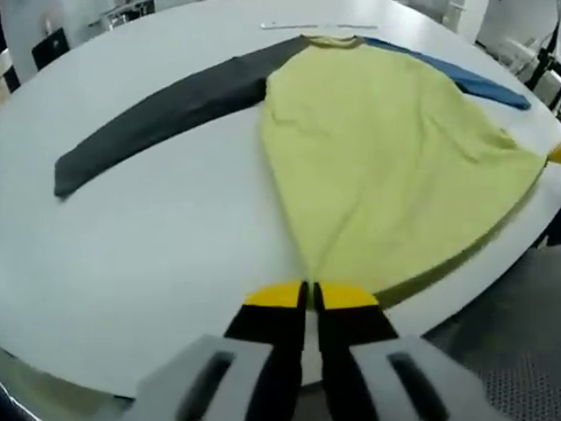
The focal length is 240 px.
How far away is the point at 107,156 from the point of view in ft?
0.766

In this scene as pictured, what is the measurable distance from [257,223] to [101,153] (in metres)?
0.228

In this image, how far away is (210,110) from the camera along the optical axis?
262mm

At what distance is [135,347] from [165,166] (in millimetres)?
170

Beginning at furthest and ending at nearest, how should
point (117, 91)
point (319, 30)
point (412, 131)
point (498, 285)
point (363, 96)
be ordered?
1. point (319, 30)
2. point (117, 91)
3. point (363, 96)
4. point (412, 131)
5. point (498, 285)

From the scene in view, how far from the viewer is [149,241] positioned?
18.3cm

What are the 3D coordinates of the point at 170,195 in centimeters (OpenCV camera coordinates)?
(-10.1, -1.1, 20.6)

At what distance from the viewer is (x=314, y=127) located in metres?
0.229

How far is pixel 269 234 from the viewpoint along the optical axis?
0.606ft

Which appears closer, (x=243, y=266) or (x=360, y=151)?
(x=243, y=266)

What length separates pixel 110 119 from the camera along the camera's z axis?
0.274 meters

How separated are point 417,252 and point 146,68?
20.05 inches

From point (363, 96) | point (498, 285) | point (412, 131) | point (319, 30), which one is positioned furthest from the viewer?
point (319, 30)

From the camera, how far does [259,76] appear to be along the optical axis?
29.2cm

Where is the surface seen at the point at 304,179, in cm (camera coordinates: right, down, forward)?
(2.0, -2.5, 19.7)

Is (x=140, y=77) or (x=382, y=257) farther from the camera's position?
(x=140, y=77)

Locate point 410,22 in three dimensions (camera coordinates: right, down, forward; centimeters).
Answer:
(41.4, -60.9, 52.7)

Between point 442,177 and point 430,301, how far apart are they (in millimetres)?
119

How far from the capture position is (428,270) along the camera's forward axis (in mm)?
153

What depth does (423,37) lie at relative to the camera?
445 mm

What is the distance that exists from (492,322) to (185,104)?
398 millimetres

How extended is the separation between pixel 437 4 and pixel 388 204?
301.0 cm

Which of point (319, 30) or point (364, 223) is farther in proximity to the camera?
point (319, 30)
